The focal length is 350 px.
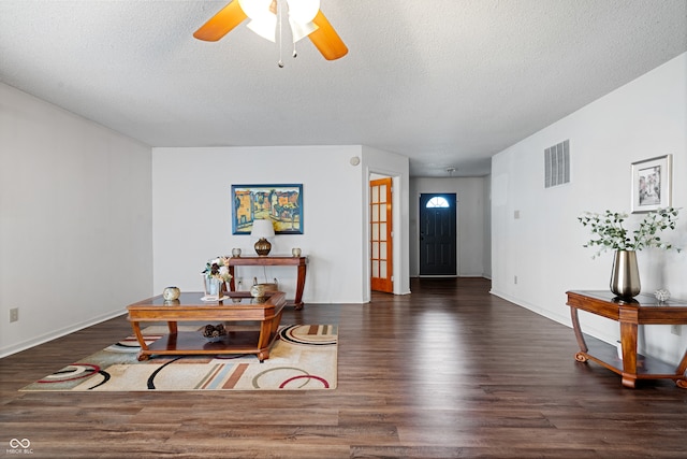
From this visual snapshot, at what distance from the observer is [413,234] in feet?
28.1

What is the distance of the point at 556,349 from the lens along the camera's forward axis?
3.23 metres

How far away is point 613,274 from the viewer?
2689mm

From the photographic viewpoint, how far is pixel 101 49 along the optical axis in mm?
2508

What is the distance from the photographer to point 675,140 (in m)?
2.72

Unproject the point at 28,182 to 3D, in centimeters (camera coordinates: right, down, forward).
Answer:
(-306, -46, 336)

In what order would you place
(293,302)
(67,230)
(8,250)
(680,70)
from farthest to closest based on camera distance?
(293,302)
(67,230)
(8,250)
(680,70)

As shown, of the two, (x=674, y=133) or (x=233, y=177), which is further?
(x=233, y=177)

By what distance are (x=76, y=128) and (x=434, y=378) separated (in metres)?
4.58

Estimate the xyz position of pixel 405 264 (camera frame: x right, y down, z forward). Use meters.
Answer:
(1.11, 0.64, 6.22)

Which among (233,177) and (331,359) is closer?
(331,359)

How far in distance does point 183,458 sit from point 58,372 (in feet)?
5.80

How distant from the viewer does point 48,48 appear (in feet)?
8.13

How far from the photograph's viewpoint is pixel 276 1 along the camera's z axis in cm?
188

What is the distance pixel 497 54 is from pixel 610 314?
6.82 ft

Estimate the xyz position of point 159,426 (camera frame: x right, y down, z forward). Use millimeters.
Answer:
(-1047, 1117, 1972)

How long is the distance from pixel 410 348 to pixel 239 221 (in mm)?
3455

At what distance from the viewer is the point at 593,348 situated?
3068 millimetres

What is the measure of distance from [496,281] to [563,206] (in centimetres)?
231

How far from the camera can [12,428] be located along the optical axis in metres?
1.94

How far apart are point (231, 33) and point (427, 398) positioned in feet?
9.06

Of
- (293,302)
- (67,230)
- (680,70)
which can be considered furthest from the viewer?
(293,302)

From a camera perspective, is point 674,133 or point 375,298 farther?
point 375,298
